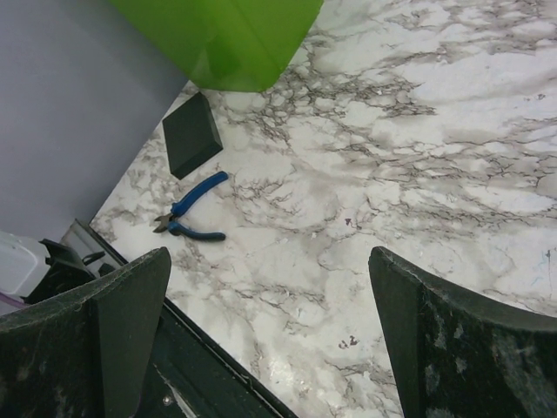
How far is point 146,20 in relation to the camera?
1.815 ft

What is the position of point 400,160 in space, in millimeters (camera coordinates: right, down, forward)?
(144, -61, 411)

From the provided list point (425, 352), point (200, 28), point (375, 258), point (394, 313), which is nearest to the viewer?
point (425, 352)

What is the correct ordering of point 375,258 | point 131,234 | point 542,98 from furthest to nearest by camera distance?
point 131,234, point 542,98, point 375,258

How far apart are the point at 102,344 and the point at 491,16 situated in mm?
553

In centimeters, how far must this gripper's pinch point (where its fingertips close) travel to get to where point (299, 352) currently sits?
25.9

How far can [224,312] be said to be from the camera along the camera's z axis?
44.0 centimetres

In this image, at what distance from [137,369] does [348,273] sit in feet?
0.963

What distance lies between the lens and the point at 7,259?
38.3 centimetres

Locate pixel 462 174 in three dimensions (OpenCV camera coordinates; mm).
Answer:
(196, -40, 367)

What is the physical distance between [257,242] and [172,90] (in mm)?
503

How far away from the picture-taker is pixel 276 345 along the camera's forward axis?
0.386m

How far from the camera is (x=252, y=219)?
19.11 inches

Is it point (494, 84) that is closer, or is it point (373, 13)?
point (494, 84)

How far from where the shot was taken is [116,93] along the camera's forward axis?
70.1 cm

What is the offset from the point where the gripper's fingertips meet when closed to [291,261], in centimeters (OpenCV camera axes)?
(1.8, 4.3, 27.5)

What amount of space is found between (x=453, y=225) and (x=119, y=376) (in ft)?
1.102

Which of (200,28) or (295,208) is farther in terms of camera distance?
(200,28)

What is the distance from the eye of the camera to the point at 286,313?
39.7 cm

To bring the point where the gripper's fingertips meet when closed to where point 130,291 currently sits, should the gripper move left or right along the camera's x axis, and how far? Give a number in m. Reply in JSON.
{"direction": "left", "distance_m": 0.044}

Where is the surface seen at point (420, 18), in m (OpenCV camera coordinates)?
(0.206, -0.284, 0.497)

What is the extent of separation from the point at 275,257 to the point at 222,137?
0.270 m

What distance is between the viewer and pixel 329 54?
0.561 m

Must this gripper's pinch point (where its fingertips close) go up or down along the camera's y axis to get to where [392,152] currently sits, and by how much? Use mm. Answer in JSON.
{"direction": "up", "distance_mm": 92}

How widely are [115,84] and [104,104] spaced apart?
0.150 ft

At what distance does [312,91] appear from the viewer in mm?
540

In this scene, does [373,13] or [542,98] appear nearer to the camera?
[542,98]
